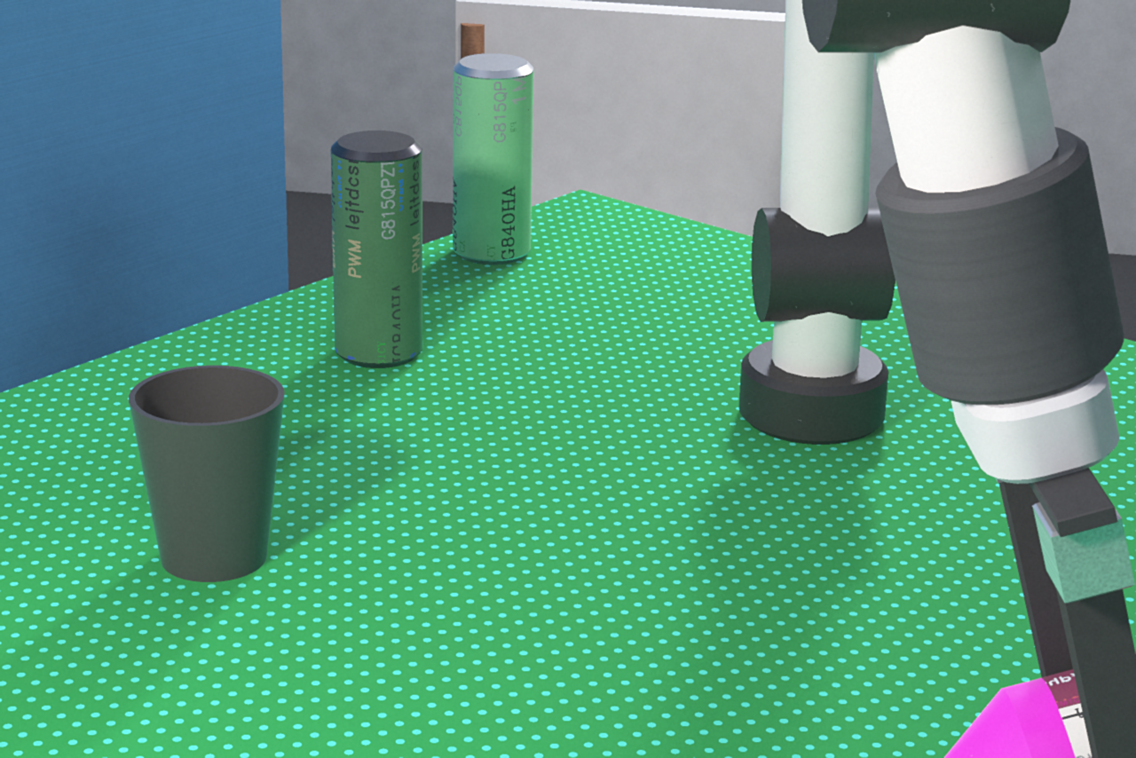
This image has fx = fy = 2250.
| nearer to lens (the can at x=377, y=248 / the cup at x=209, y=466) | cup |
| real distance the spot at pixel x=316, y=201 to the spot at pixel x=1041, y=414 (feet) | 12.9 |
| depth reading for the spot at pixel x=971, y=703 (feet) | 3.3 |
